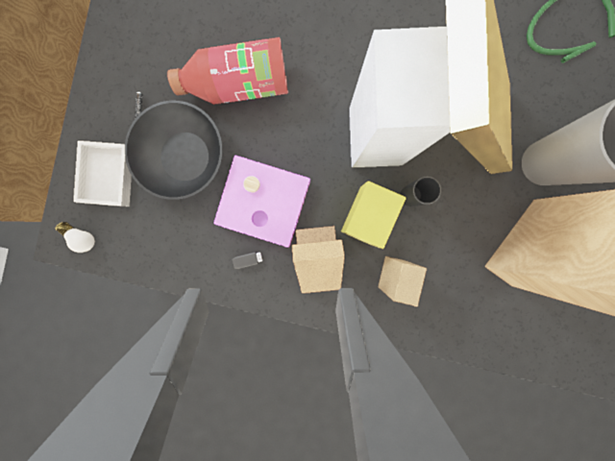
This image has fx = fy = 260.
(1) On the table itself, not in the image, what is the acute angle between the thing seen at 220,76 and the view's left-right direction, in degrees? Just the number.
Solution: 8
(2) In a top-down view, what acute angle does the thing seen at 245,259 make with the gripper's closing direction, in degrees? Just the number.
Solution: 14
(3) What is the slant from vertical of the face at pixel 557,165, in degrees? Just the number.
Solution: 7
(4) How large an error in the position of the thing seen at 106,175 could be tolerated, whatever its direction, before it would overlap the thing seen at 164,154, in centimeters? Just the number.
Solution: 2
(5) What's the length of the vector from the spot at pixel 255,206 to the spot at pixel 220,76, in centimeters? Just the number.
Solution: 17
